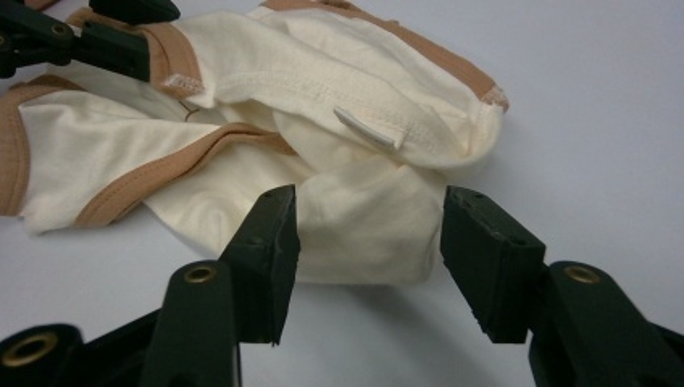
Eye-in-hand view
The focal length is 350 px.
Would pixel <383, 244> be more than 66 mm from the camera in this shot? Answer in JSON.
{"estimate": true}
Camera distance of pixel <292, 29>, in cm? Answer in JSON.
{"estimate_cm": 15.8}
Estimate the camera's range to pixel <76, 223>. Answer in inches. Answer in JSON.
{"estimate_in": 6.4}
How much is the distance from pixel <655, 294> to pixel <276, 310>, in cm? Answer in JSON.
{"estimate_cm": 13.8}
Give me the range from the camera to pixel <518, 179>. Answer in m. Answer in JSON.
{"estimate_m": 0.153}
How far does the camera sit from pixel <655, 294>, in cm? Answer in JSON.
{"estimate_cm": 12.6}
